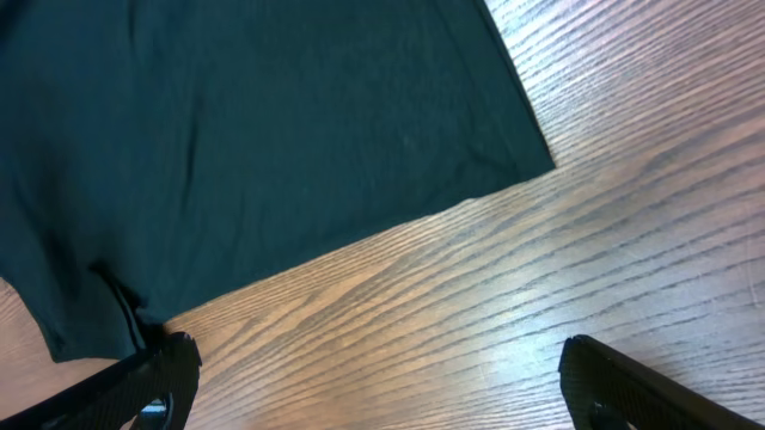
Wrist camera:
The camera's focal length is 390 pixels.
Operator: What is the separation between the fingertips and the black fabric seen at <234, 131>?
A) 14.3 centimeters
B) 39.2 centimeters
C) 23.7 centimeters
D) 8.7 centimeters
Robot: C) 23.7 centimeters
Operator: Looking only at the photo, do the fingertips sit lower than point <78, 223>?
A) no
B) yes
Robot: B) yes
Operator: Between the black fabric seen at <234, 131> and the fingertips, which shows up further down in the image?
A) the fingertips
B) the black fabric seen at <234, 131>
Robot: A) the fingertips
